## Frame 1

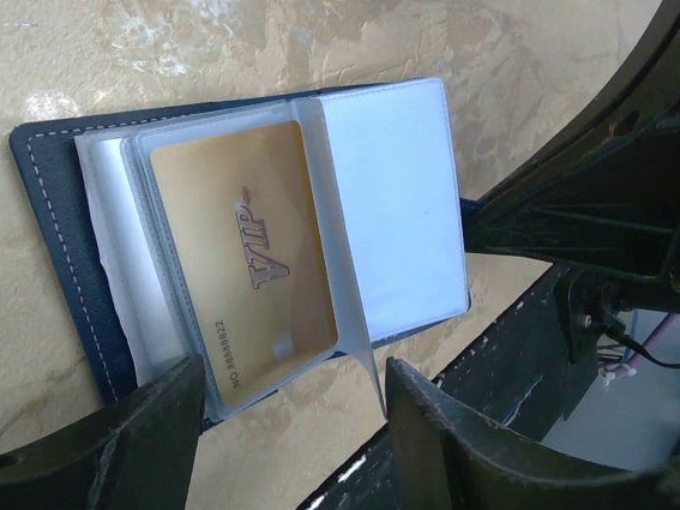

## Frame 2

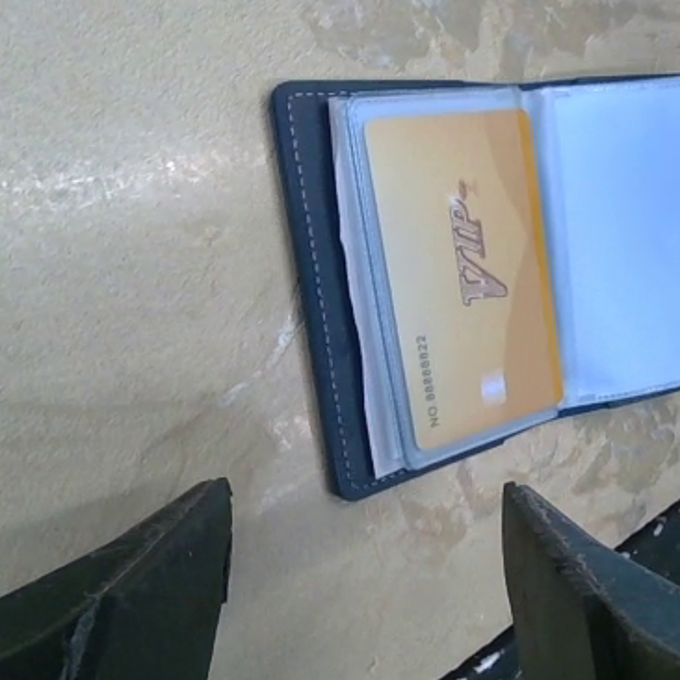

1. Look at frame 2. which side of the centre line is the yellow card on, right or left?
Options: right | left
right
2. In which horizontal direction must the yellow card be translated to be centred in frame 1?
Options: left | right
right
